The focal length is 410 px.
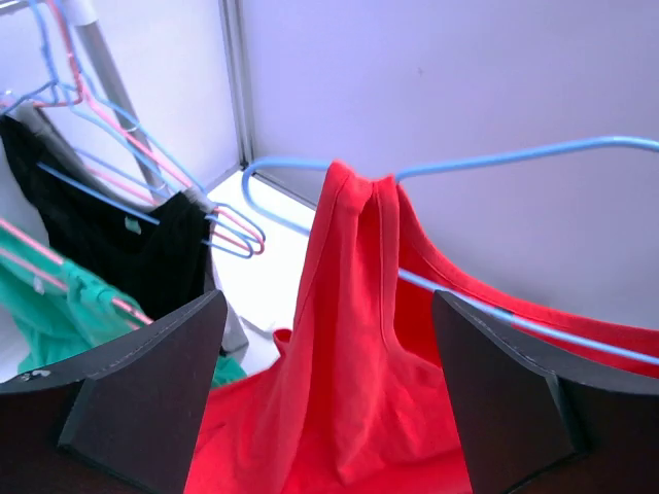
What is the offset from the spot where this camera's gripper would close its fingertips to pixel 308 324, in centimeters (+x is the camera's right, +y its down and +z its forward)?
(-1.4, 3.0, 11.7)

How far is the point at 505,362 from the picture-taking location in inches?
3.45

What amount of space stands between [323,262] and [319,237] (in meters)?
0.020

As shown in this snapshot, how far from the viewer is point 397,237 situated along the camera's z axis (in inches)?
8.54

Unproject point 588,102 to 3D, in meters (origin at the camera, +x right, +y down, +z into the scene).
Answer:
(0.320, -0.188, 0.498)

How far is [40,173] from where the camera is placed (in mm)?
473

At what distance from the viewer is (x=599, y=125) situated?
0.506 m

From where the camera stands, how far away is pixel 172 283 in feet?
1.645

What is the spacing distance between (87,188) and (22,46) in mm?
200

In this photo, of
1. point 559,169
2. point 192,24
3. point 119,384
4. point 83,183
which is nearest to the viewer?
point 119,384

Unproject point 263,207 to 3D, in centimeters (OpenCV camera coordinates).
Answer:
(-14.7, -9.9, 86.7)

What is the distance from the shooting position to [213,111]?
2.672 ft

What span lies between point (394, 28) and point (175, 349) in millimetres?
603

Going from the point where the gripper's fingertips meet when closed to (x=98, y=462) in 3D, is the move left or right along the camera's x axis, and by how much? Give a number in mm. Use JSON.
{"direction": "left", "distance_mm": 40}

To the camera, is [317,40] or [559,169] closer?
[559,169]

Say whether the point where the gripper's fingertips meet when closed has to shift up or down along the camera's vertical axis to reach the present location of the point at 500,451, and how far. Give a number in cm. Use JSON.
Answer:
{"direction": "down", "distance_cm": 2.7}

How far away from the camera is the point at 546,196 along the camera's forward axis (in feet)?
2.005

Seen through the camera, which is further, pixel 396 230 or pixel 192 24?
pixel 192 24

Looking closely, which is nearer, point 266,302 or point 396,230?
point 396,230

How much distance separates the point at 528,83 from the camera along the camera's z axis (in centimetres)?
52.5

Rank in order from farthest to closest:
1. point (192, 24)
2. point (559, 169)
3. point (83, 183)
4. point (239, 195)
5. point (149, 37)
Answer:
point (239, 195)
point (192, 24)
point (149, 37)
point (559, 169)
point (83, 183)

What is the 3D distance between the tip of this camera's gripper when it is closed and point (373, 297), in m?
0.104

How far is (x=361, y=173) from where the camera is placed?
0.800 metres

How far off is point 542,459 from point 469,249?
2.409 ft

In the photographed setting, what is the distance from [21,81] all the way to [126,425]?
60.9 centimetres

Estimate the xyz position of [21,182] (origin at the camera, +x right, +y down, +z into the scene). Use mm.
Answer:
(-373, -85, 480)

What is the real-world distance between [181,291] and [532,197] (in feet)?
1.751
